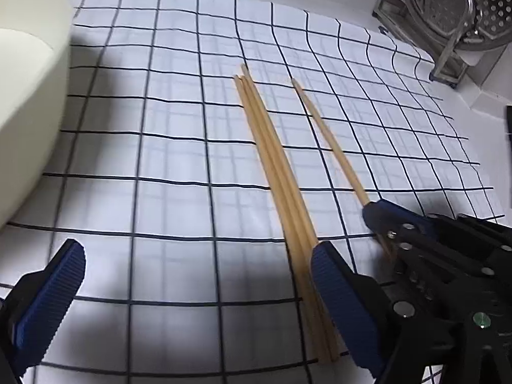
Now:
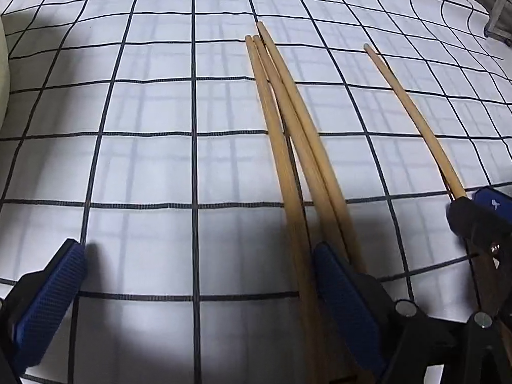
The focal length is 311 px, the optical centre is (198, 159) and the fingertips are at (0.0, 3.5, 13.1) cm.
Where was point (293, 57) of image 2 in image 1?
[271, 93]
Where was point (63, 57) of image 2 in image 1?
[101, 74]
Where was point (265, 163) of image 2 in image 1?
[253, 162]
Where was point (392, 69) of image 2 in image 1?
[343, 105]
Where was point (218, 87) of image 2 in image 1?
[220, 110]
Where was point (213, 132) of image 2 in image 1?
[218, 140]
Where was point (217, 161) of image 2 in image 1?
[221, 158]
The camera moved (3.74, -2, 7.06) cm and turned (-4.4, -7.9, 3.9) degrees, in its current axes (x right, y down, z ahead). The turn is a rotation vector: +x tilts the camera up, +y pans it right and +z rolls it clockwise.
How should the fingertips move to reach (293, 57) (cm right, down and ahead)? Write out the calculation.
In image 1: (271, 93)
Lens distortion: too large to triangulate
Estimated depth ≈ 18.8 cm
Right of the camera ≈ 6.2 cm
Down from the camera ≈ -6.6 cm
Offset = (right, down, depth) − fingertips = (6.2, -6.6, 18.8) − (0.0, 3.5, 13.1) = (6.2, -10.1, 5.7) cm
Between the fingers? no
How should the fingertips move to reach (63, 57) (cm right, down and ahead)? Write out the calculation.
In image 1: (101, 74)
Lens distortion: too large to triangulate
Estimated depth ≈ 19.0 cm
Right of the camera ≈ -9.2 cm
Down from the camera ≈ -6.9 cm
Offset = (right, down, depth) − fingertips = (-9.2, -6.9, 19.0) − (0.0, 3.5, 13.1) = (-9.2, -10.4, 5.9) cm
Between the fingers? no
